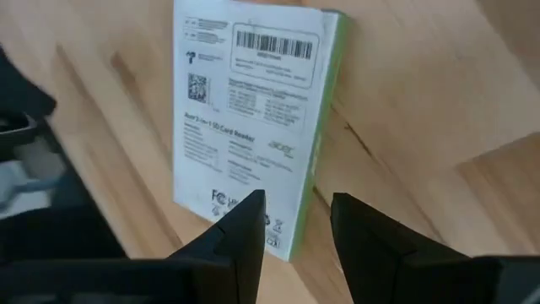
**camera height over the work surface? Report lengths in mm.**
117 mm

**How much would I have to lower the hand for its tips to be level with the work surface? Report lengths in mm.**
27 mm

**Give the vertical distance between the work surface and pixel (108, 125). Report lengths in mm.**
0 mm

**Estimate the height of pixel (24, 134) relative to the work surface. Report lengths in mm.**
22 mm

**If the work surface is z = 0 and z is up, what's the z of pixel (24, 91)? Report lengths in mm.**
61 mm

